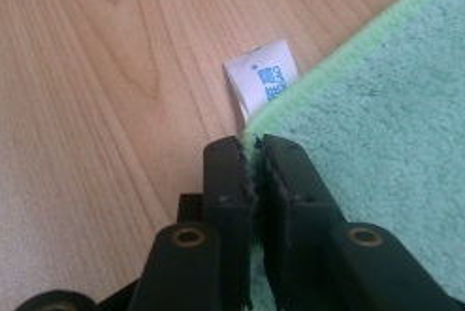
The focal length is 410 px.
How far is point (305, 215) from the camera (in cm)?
7.2
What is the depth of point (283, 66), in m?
0.124
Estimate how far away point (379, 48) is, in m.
0.113
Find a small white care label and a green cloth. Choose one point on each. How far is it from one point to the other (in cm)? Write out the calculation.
Small white care label: pixel (262, 72), depth ~ 12.7 cm
Green cloth: pixel (448, 119), depth ~ 10.0 cm
Offset across the image ~ 4.6 cm
Depth offset = 12.7 - 10.0 = 2.7 cm
Straight-line distance = sqrt(offset across the image**2 + depth offset**2) = sqrt(4.6**2 + 2.7**2) = 5.3 cm
